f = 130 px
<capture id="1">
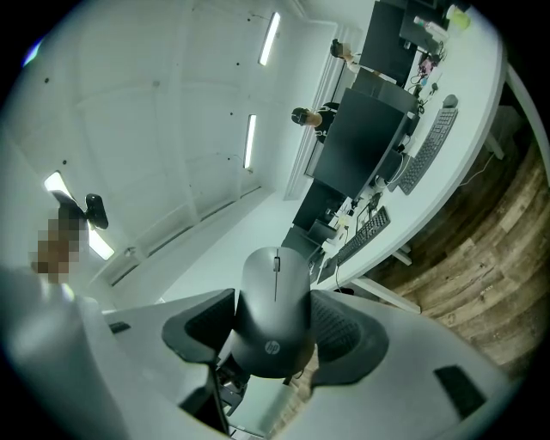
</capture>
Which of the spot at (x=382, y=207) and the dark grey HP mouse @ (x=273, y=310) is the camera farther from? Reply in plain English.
It would be the spot at (x=382, y=207).
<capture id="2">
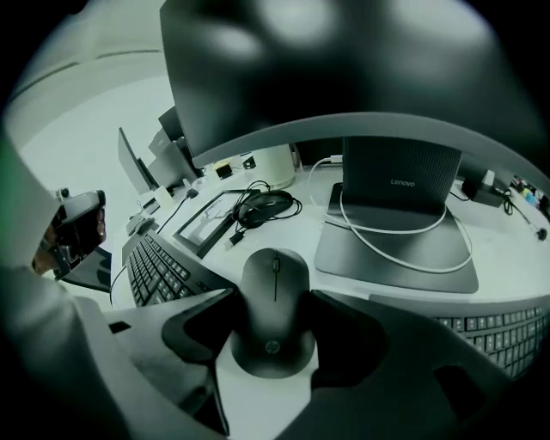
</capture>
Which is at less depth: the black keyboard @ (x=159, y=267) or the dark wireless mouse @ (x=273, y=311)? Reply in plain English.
The dark wireless mouse is nearer the lens.
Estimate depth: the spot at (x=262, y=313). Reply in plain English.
Approximately 0.08m.
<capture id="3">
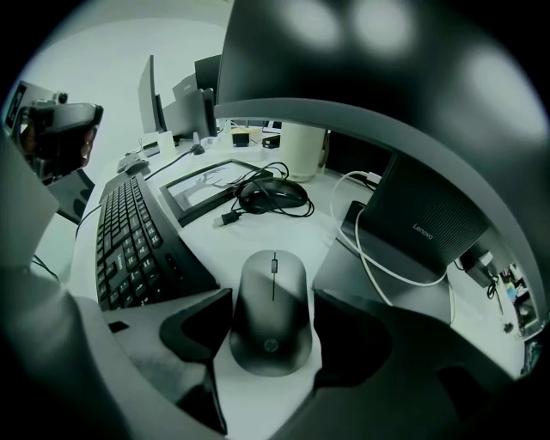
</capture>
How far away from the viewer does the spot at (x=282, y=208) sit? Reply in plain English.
The spot at (x=282, y=208) sits about 0.20m away.
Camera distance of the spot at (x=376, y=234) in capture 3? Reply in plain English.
0.16m, roughly.
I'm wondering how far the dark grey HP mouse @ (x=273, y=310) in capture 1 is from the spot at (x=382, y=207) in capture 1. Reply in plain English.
roughly 0.72m
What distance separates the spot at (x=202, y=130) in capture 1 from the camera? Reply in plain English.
Looks like 2.01m.
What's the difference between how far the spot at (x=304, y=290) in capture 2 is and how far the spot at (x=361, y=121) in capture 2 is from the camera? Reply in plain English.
It's 0.03m deeper.
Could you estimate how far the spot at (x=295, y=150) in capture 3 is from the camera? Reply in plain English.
Depth: 0.22m.
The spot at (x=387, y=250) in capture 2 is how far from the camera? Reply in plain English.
Depth: 0.12m.
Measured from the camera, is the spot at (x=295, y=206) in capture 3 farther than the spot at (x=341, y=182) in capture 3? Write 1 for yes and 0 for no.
0
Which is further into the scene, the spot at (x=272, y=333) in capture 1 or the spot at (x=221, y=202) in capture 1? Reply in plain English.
My answer is the spot at (x=221, y=202) in capture 1.
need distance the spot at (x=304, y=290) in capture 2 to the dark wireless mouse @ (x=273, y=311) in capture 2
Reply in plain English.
I get 0.03m.
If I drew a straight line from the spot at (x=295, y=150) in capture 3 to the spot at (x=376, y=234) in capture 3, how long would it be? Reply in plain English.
My estimate is 0.19m.
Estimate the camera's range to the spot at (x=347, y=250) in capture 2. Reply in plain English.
0.13m or so.
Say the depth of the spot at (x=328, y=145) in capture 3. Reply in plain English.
Around 0.25m.
